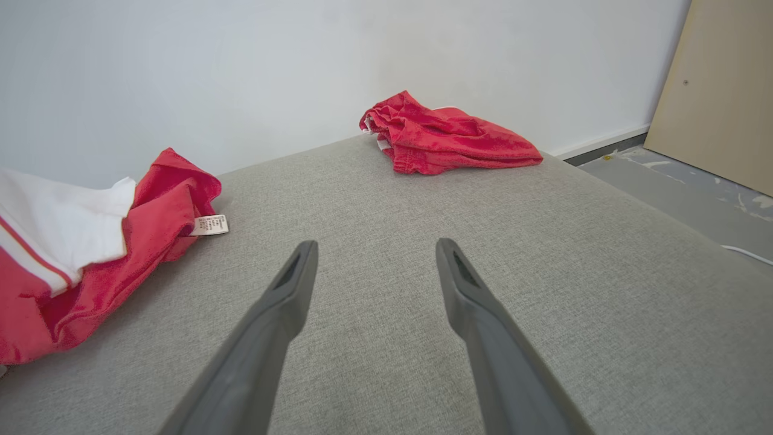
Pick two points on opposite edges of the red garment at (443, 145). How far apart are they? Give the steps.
Physical span ~ 18.4 cm
Edge pixels: (361, 118), (507, 167)
Span in pixels = sqrt((507 - 361)**2 + (167 - 118)**2) = 154 px
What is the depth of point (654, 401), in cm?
13.3
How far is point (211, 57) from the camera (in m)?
0.48
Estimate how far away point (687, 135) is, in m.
0.76
